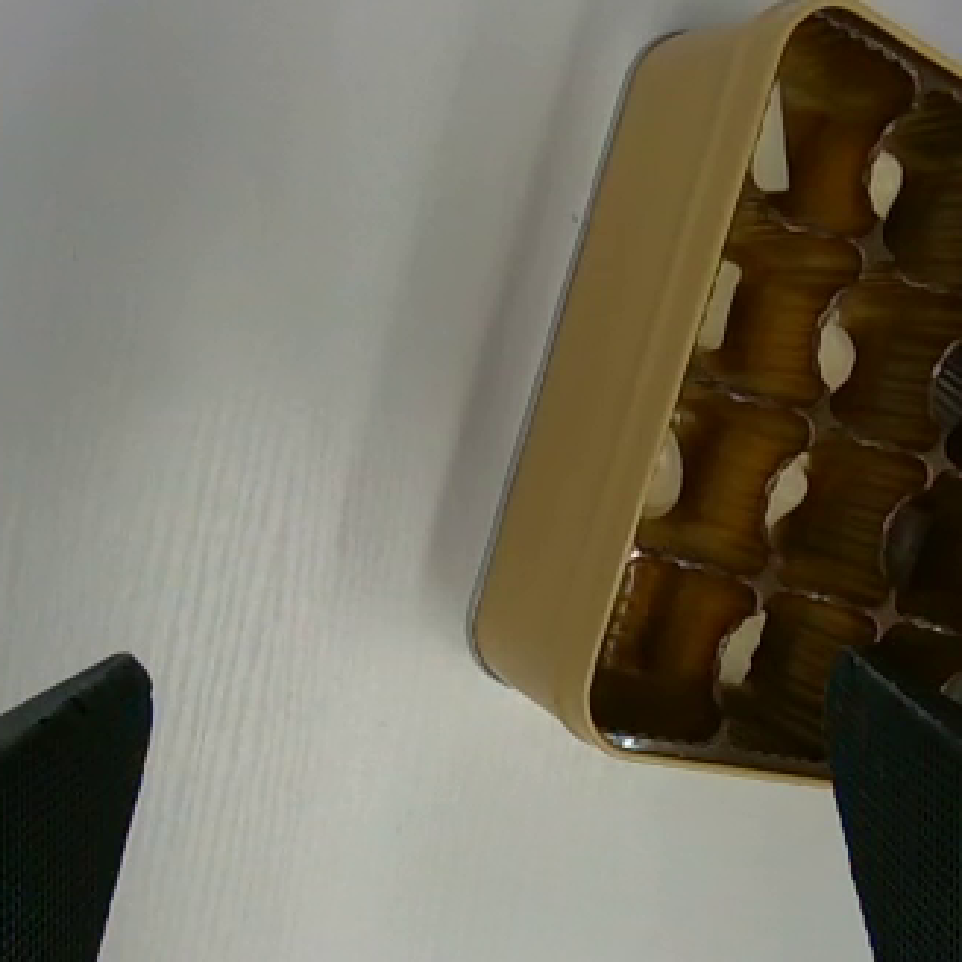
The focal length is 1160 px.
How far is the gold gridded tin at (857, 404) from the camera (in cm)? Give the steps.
Actual span ≈ 18.0 cm
Edge pixels: (750, 773), (956, 66)
Apparent span = √((956 - 750)² + (773 - 66)²) = 736 px
Distance = focal length · actual span / apparent span = 1160 · 18.0 / 736 = 28.4 cm
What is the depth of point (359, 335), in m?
0.276
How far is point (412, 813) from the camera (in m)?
0.313
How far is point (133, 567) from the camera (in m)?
0.264
